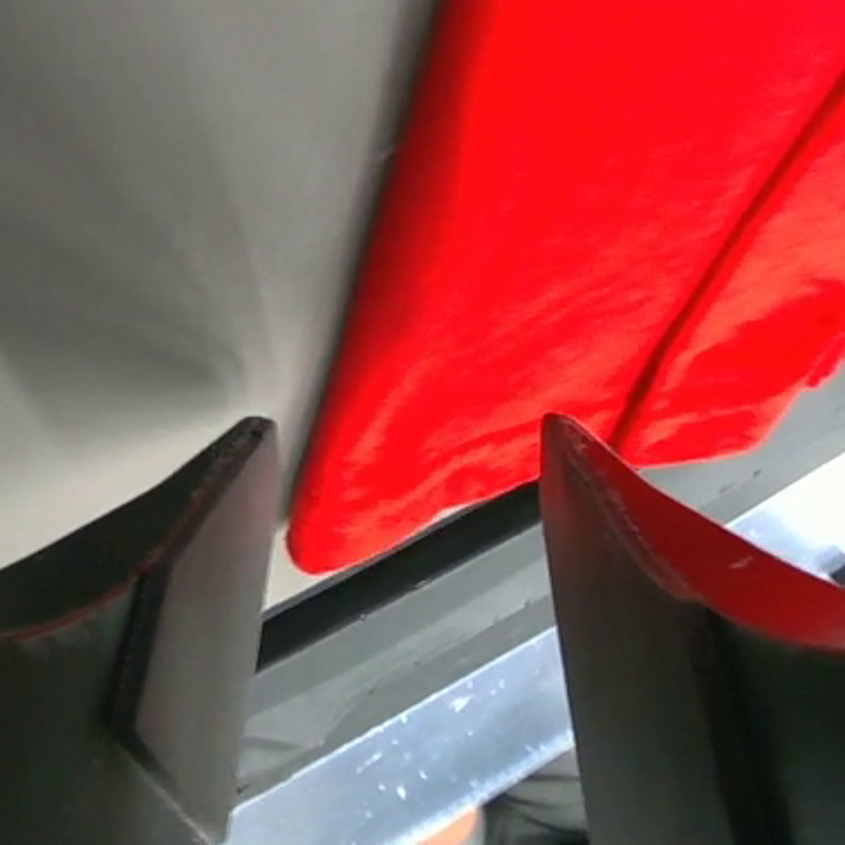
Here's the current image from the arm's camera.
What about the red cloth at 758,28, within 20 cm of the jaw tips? Yes.
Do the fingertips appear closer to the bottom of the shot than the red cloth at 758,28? Yes.
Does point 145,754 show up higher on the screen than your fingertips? No.
